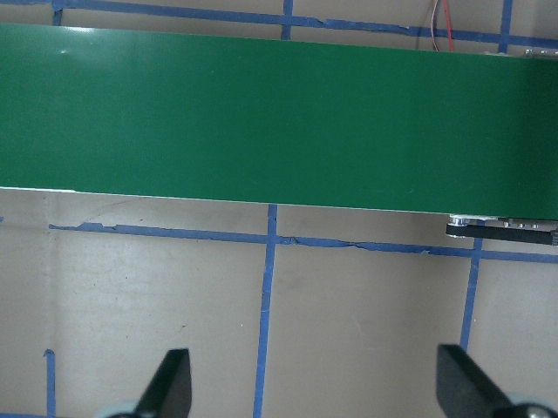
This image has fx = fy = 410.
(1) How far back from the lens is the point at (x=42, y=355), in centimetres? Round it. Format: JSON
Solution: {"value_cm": 48}
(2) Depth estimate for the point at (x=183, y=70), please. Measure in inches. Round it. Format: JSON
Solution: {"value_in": 15}
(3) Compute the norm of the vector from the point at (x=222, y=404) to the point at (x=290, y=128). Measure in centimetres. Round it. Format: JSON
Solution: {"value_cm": 34}
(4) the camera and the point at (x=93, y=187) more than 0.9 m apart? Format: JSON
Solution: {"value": false}
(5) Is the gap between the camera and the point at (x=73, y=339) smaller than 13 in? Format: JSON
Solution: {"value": false}
